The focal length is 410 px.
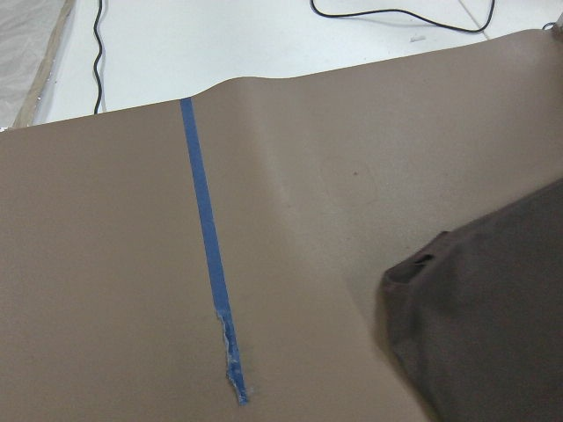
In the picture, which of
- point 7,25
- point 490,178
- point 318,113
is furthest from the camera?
point 7,25

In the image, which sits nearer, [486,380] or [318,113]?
[486,380]

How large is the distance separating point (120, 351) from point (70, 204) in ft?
0.407

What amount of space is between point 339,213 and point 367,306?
73 mm

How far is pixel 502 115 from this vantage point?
352mm

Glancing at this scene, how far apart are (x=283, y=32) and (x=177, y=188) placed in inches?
13.83

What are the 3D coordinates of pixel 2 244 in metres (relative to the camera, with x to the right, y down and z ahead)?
(-0.205, 0.023, 0.298)

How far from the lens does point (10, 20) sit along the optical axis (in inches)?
22.18

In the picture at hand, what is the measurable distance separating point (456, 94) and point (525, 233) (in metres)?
0.141

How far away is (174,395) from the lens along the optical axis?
0.248m

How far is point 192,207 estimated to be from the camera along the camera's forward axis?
1.023 ft

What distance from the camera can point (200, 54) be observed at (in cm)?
55.1

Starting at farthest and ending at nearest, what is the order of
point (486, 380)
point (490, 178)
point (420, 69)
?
point (420, 69) > point (490, 178) > point (486, 380)

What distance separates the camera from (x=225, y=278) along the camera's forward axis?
0.284 m

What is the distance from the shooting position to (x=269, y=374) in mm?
253

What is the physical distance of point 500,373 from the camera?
25.0cm

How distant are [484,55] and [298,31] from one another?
0.271m

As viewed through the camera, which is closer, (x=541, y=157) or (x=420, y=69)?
(x=541, y=157)

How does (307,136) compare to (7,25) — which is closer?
(307,136)

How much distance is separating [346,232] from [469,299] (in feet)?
0.306

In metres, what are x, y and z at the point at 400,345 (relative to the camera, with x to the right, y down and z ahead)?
(0.075, 0.084, 0.260)

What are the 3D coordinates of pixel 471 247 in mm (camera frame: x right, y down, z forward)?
(135, 24, 292)

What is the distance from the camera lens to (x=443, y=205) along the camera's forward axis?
1.016 ft
